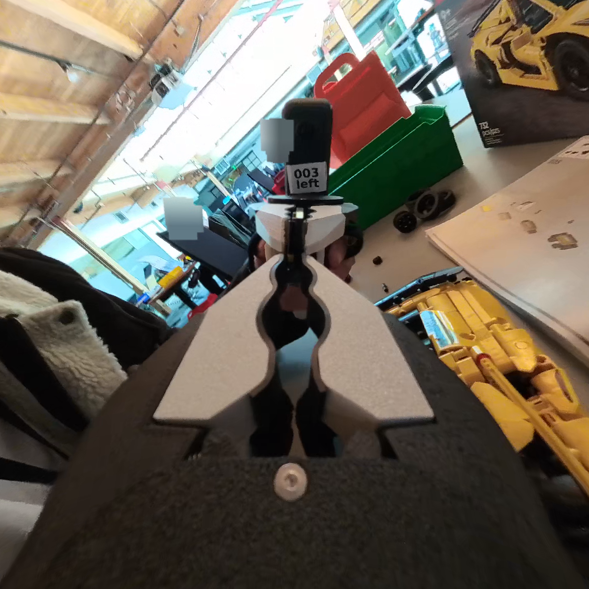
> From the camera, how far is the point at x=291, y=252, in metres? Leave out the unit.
0.14
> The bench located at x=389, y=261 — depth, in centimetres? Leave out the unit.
41
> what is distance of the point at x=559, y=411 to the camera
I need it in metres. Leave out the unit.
0.13
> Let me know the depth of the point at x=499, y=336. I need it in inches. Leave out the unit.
7
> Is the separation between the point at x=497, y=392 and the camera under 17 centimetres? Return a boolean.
true
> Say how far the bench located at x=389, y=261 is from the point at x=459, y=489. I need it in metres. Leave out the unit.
0.39
